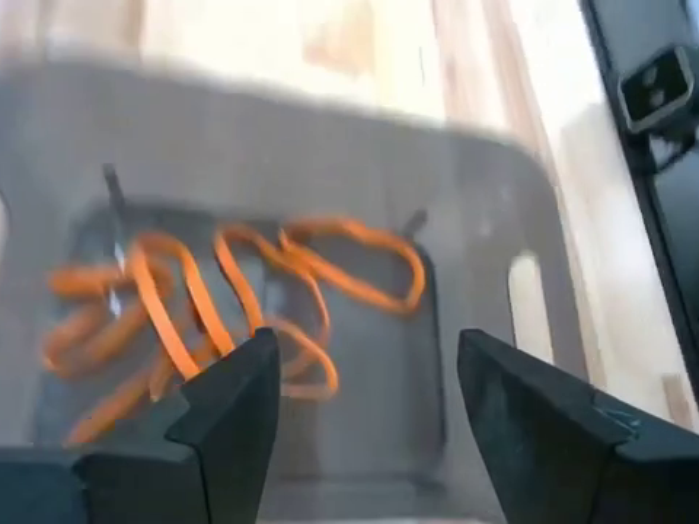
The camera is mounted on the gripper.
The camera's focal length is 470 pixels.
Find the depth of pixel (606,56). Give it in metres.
0.368 metres.
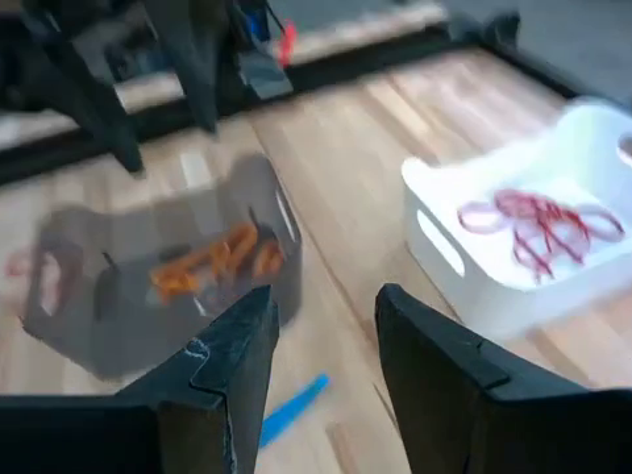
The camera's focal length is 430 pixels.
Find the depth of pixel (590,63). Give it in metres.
2.199 metres.
